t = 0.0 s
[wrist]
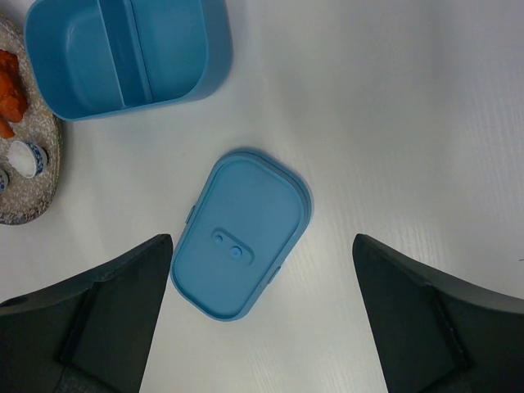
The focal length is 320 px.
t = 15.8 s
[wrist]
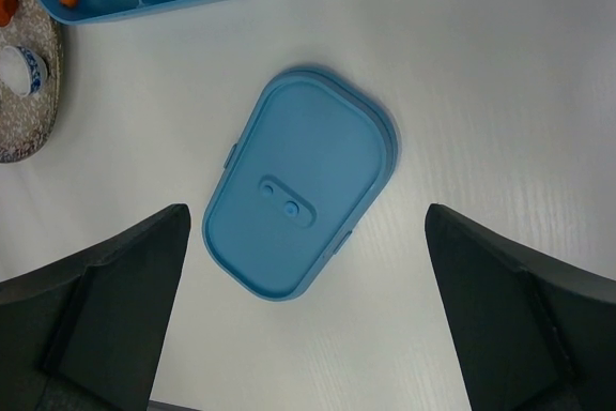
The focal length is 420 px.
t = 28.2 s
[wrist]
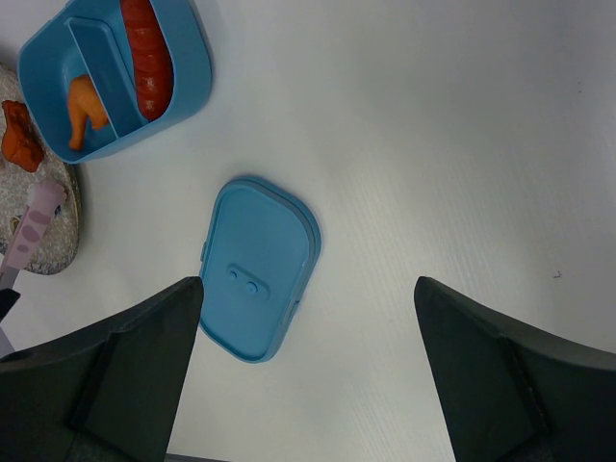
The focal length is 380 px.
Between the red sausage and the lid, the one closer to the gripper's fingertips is the lid.
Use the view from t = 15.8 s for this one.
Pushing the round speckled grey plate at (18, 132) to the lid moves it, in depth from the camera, closer
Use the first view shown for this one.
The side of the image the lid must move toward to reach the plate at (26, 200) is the left.
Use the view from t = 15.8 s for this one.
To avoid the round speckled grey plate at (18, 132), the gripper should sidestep right.
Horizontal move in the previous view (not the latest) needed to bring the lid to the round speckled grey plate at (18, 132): left.
